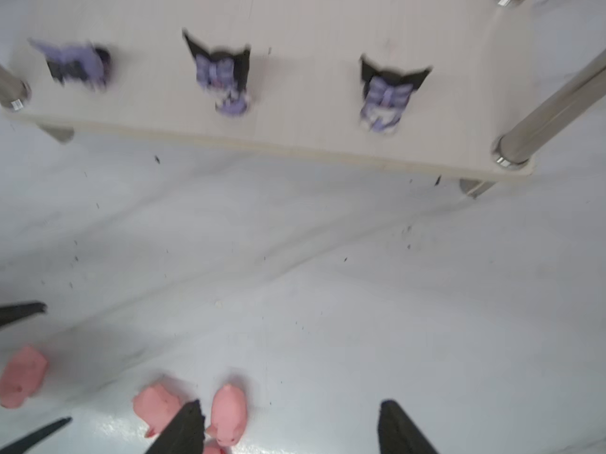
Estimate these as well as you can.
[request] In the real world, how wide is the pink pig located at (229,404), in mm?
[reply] That'd be about 32 millimeters.
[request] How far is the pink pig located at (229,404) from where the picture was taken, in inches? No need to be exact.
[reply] Somewhere near 11 inches.
